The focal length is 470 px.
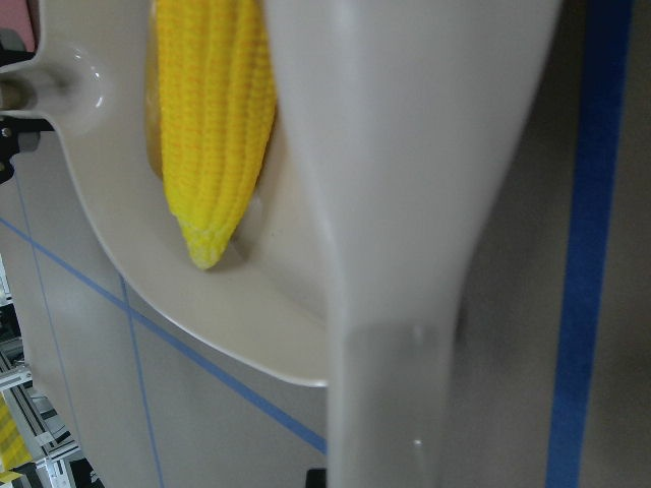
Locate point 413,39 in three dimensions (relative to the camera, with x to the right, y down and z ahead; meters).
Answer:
(0.022, -0.051, 0.118)

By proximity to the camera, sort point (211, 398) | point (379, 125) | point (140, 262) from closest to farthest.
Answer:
point (379, 125), point (140, 262), point (211, 398)

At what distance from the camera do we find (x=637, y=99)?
11.3 centimetres

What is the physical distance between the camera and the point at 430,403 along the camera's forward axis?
14.2 centimetres

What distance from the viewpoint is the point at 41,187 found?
0.601 m

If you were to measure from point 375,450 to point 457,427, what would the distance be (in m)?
0.068

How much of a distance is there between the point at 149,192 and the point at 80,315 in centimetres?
44.0

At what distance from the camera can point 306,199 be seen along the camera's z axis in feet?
0.680

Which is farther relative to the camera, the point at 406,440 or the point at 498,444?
the point at 498,444

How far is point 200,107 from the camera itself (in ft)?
0.590

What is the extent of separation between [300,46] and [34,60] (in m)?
0.175

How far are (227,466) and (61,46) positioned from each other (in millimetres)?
304

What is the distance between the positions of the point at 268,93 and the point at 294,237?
66 millimetres

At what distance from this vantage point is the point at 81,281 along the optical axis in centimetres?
56.1

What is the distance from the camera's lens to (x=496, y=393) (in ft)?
0.537

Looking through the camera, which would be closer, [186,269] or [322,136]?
[322,136]

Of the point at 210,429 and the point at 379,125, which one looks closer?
the point at 379,125

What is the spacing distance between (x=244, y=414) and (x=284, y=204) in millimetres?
170

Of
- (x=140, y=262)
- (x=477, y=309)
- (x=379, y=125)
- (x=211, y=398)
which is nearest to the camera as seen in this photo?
(x=379, y=125)

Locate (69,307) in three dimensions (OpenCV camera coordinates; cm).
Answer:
(-35.4, 9.0, 64.7)

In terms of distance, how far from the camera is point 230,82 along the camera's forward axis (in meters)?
0.175

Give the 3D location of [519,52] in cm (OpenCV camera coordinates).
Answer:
(5.1, -5.0, 12.4)

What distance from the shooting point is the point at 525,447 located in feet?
0.526
